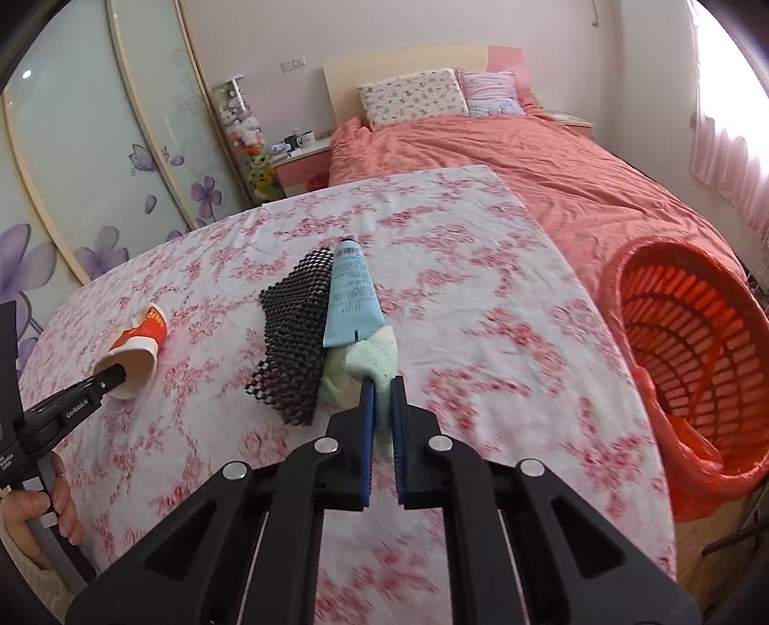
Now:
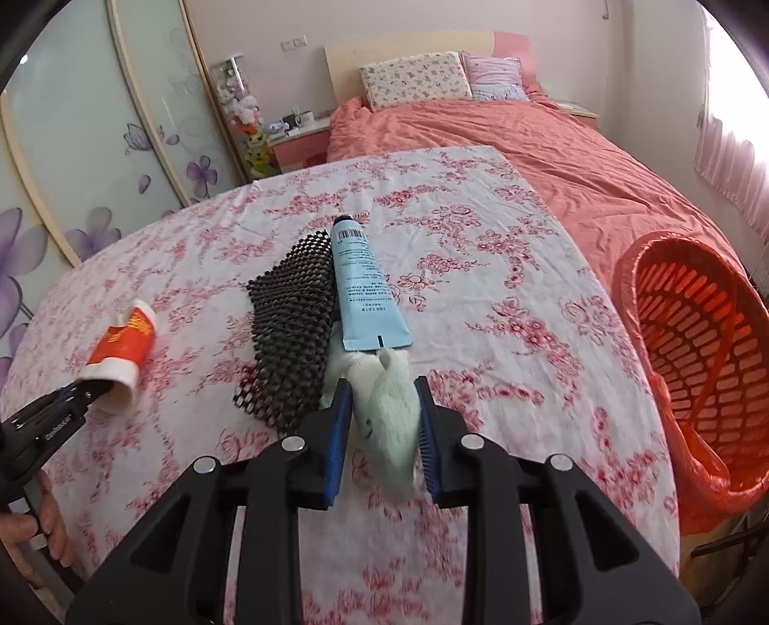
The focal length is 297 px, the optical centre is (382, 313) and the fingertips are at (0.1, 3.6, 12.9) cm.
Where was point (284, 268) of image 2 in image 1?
[291, 279]
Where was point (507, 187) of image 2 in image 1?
[499, 204]
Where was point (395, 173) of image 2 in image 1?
[396, 196]
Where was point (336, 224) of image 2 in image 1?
[340, 243]
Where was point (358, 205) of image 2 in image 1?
[362, 227]
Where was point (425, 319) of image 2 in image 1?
[424, 326]
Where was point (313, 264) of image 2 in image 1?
[316, 276]
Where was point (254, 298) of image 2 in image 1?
[265, 306]
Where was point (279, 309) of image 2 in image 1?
[287, 316]
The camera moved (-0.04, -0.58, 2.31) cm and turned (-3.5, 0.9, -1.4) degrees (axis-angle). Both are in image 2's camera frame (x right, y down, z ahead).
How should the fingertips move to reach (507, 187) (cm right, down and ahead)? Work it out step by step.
In image 1: (499, 204)
Lens distortion: too large to triangulate
Estimated depth ≈ 24.6 cm
Right of the camera ≈ 11.9 cm
Down from the camera ≈ -12.0 cm
Offset = (right, down, depth) - fingertips = (11.9, -12.0, 24.6) - (0.1, 3.6, 12.9) = (11.8, -15.6, 11.7) cm
Would closing now pinch that exact spot? no
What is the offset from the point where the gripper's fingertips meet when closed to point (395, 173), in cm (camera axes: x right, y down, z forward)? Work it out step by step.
In image 1: (396, 196)
Lens distortion: small
Without the rotation = (396, 196) rotated by (3.5, -0.9, 1.4) degrees = (395, 175)
Shift in y = 175 - 173 = 2 px, too small to triangulate
Estimated depth ≈ 29.1 cm
Right of the camera ≈ 1.4 cm
Down from the camera ≈ -14.9 cm
Offset = (right, down, depth) - fingertips = (1.4, -14.9, 29.1) - (0.1, 3.6, 12.9) = (1.3, -18.5, 16.2) cm
Would closing now pinch that exact spot? no
